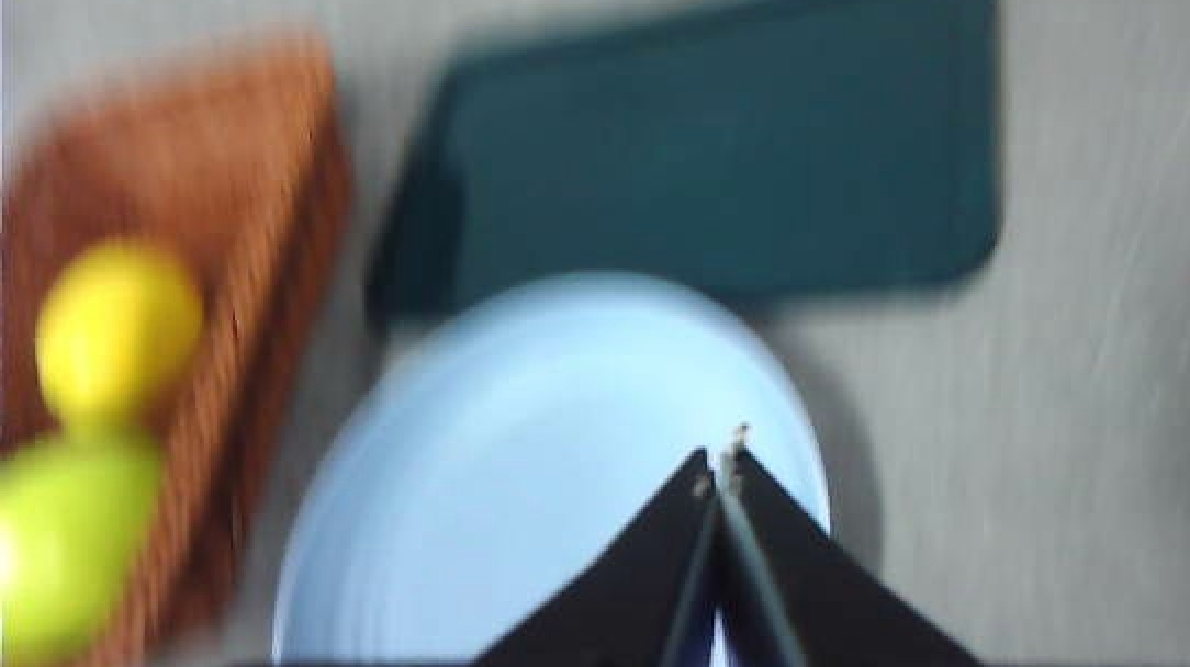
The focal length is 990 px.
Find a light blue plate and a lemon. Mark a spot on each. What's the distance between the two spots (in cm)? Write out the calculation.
Light blue plate: at (530, 461), depth ≈ 36.0 cm
Lemon: at (121, 330), depth ≈ 38.5 cm
Gap across the image ≈ 16.9 cm
Depth gap = 38.5 - 36.0 = 2.5 cm
Straight-line distance = √(gap across the image² + depth gap²) = √(16.9² + 2.5²) = 17.1 cm
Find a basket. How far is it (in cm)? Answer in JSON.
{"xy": [222, 132], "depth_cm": 48.0}
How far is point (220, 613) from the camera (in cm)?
37.9
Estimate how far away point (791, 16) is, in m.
0.408
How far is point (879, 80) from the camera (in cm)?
37.7
